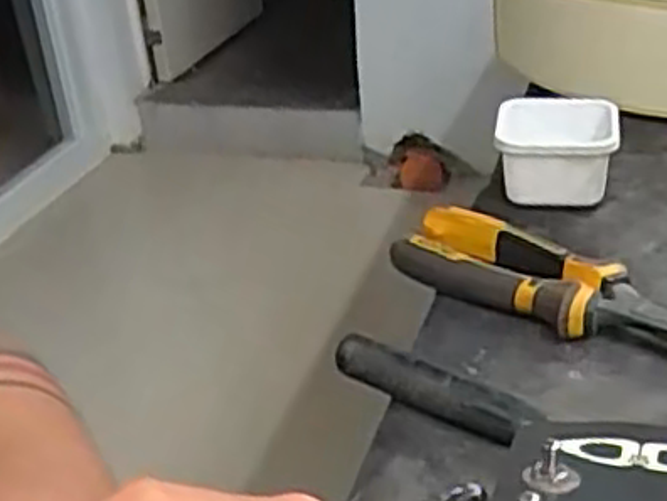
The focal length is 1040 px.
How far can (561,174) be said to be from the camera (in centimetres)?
61.5

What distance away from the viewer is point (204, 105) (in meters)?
2.80

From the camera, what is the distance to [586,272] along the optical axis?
1.698 ft

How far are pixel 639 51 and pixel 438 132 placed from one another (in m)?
1.75

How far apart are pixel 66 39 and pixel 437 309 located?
7.628 feet

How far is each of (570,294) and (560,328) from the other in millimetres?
17

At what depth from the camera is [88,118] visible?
2792 millimetres

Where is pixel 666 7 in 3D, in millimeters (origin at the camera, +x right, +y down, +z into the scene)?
(225, -164, 694)

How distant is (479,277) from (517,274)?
0.074 feet

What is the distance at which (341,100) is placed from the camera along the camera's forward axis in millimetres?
2719

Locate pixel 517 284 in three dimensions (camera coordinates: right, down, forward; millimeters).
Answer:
(94, 17, 522)

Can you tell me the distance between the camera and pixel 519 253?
558mm

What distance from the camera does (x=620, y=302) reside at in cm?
50.3

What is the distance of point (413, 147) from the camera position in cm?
262.3

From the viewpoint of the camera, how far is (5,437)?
35.2 centimetres

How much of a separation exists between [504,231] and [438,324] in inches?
2.55

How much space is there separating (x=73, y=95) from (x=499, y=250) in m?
2.32

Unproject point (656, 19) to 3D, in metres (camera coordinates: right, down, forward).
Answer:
(0.220, -0.157, 0.700)
